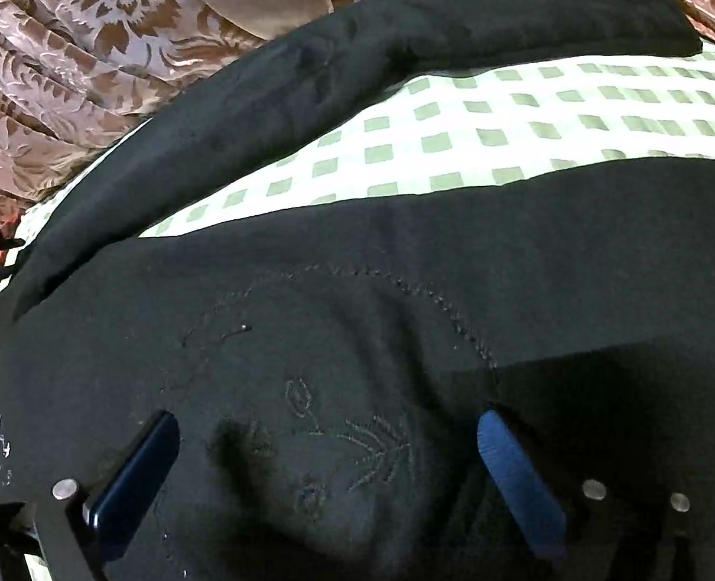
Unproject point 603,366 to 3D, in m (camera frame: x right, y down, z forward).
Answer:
(0.075, 0.021, 0.090)

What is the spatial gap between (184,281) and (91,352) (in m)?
0.08

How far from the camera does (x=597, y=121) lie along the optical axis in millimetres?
138

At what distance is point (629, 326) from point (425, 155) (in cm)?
11.5

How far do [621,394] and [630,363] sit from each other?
10 millimetres

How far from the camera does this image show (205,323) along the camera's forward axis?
144 millimetres

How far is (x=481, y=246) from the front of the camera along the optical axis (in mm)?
119

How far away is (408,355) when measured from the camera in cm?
11.1

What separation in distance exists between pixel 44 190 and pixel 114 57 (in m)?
0.33

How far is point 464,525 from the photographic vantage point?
0.09 meters

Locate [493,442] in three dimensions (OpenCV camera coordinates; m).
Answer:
(0.037, 0.040, 0.085)

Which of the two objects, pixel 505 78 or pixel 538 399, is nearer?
pixel 538 399

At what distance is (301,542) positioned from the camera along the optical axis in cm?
9.5

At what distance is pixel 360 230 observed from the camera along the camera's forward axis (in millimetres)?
137

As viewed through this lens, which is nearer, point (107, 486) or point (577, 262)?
point (107, 486)

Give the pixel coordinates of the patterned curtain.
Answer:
(2, 65)

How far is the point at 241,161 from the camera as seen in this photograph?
0.640 feet

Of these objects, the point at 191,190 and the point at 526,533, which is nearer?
the point at 526,533

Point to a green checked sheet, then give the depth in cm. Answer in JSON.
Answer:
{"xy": [533, 112], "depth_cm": 15.4}
